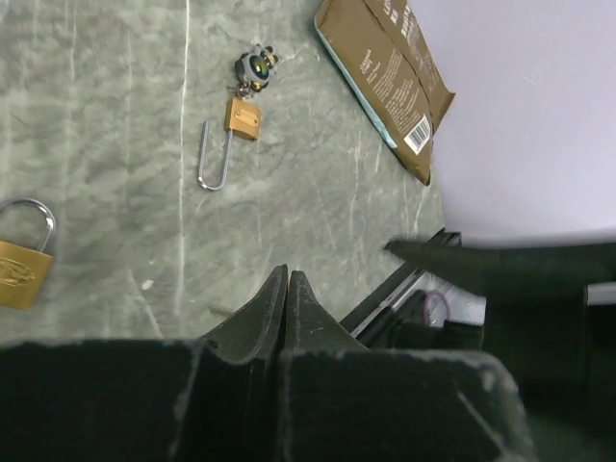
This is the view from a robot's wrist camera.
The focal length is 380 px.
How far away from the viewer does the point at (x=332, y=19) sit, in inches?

around 15.1 inches

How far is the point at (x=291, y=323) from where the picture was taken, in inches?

around 3.6 inches

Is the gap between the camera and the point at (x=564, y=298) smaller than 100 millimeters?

no

